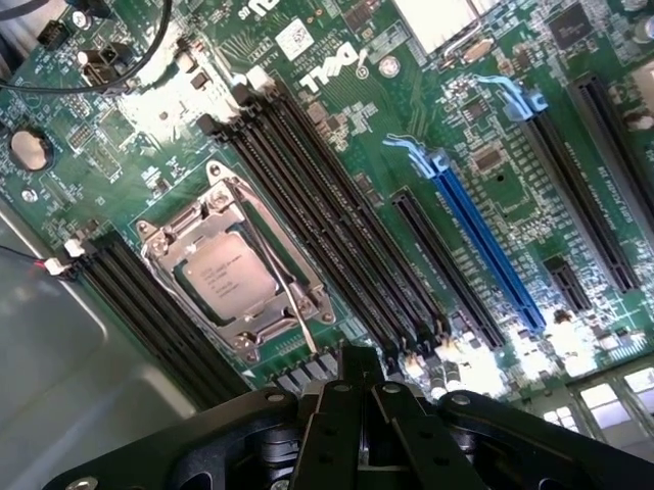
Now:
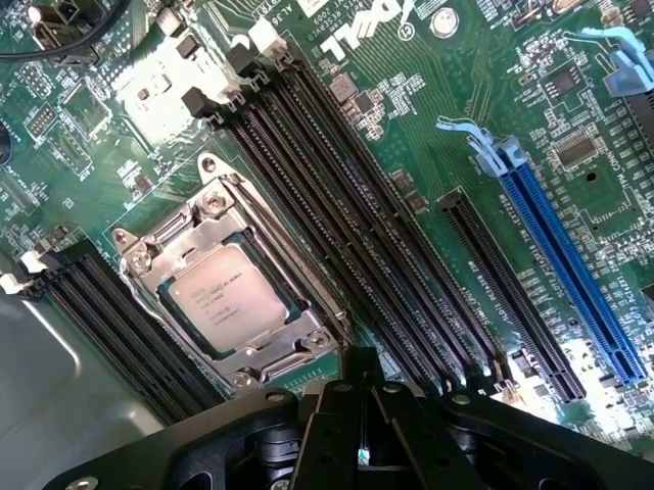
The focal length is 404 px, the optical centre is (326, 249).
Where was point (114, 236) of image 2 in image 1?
[138, 227]
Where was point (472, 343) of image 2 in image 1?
[421, 307]
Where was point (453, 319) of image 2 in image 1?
[405, 288]
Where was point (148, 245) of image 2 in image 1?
[166, 234]
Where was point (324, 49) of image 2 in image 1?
[302, 84]
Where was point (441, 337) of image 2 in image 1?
[397, 303]
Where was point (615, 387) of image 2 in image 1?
[529, 338]
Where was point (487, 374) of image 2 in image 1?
[433, 331]
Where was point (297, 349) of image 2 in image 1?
[285, 315]
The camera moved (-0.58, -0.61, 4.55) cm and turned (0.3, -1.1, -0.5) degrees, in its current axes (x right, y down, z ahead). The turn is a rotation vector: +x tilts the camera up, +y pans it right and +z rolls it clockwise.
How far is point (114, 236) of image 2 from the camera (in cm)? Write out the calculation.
Same point in image 1: (138, 227)
Lens distortion: small
Corrected for the turn = (138, 227) rotated by (-0.3, 1.1, 0.5) degrees = (148, 228)
Parallax in x = 148 − 114 = 34 px
Pixels from centre = 148 − 326 = -178 px
Depth = (focal length × move right − pixels from centre × move ahead) ÷ parallax = (404 × (-0.58) − (-178) × 4.55) ÷ 34 = (-234.32 − (-809.9)) ÷ 34 = 575.58 ÷ 34 = 16.9 cm
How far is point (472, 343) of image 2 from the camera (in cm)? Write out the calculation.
Same point in image 1: (421, 307)
Lens distortion: small
Corrected for the turn = (421, 307) rotated by (-0.3, 1.1, 0.5) degrees = (429, 310)
Parallax in x = 429 − 472 = -43 px
Pixels from centre = 429 − 326 = 103 px
Depth = (focal length × move right − pixels from centre × move ahead) ÷ parallax = (404 × (-0.58) − 103 × 4.55) ÷ (-43) = (-234.32 − 468.65) ÷ (-43) = -702.97 ÷ (-43) = 16.3 cm
